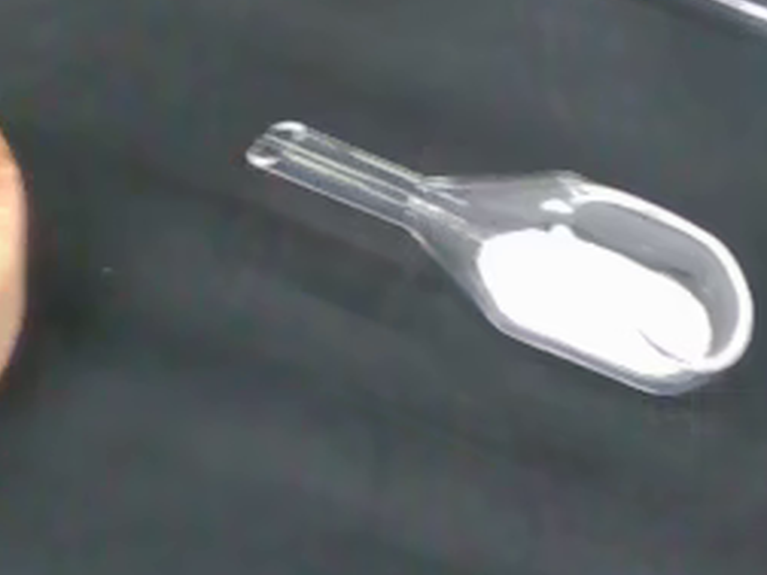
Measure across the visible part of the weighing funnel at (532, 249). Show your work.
Physical size ≈ 11.0 cm
Edge pixels: (264, 135), (751, 343)
Apparent size = √((751 - 264)² + (343 - 135)²) = 530 px
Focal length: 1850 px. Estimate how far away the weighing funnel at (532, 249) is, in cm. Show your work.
Distance = focal length × physical size / apparent size = 1850 × 11.0 / 530 = 38.4 cm
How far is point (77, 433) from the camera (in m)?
0.345
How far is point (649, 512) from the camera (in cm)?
36.6
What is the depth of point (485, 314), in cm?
37.9
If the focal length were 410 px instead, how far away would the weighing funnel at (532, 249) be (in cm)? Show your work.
Distance = focal length × physical size / apparent size = 410 × 11.0 / 530 = 8.5 cm
